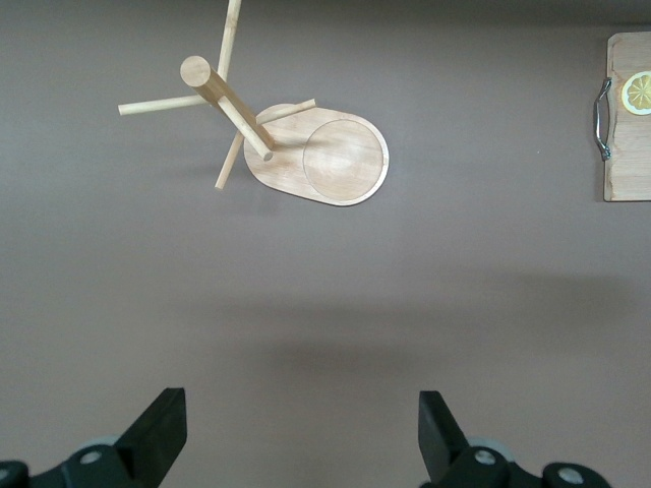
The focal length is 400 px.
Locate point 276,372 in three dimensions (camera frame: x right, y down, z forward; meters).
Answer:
(-0.082, 0.195, 0.618)

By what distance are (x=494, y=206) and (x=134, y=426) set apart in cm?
57.2

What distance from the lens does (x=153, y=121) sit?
1.953 ft

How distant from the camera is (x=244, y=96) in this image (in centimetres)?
58.8

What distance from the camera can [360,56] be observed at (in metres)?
0.577

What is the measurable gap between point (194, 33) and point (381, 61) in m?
0.282

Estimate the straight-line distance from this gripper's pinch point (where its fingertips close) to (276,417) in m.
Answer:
0.509

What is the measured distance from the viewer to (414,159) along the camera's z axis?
58.6cm

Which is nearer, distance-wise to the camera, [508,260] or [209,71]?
[209,71]

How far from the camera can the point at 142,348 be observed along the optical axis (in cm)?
62.2

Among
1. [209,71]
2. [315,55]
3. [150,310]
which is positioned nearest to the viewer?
[209,71]

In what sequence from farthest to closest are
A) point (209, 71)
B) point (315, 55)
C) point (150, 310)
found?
point (150, 310) → point (315, 55) → point (209, 71)

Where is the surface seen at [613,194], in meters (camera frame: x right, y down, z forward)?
(0.414, -0.078, 0.567)

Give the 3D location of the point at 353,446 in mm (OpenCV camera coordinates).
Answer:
(40, 315, 623)

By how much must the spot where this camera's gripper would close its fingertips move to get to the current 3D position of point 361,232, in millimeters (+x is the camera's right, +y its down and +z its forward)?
(60, -87, 433)

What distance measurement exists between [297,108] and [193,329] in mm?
370

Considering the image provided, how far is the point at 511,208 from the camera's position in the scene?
58.7cm

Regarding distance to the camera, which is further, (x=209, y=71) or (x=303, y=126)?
(x=303, y=126)

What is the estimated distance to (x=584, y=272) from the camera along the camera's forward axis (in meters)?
0.590

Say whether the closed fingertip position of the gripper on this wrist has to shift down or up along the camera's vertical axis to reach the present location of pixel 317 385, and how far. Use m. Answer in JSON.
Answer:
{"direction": "down", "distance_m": 0.153}

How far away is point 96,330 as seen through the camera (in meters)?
0.623

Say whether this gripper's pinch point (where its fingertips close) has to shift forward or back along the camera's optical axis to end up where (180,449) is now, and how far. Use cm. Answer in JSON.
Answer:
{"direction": "back", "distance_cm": 2.2}

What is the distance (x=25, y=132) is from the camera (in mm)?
602

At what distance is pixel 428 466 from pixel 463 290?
498mm

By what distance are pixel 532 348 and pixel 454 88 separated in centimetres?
41.0

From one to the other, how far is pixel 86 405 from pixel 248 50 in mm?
615
